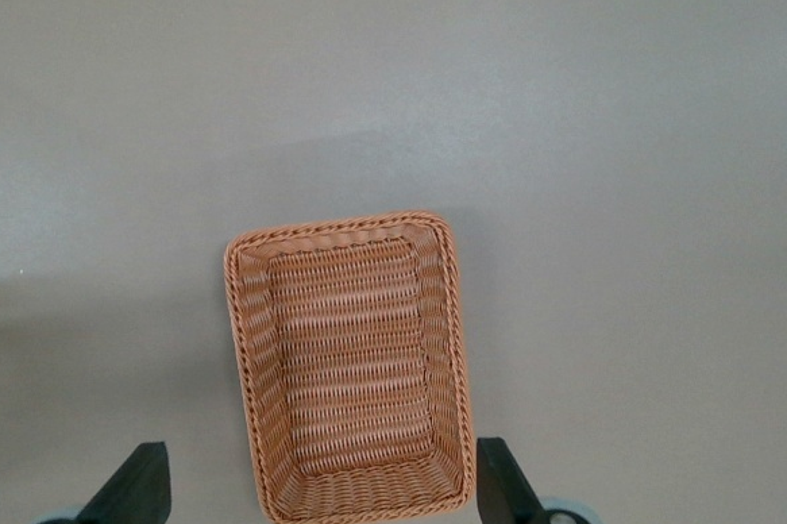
Q1. from the fingertips, is the wicker basket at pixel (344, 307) under 900 millimeters away
A1. Yes

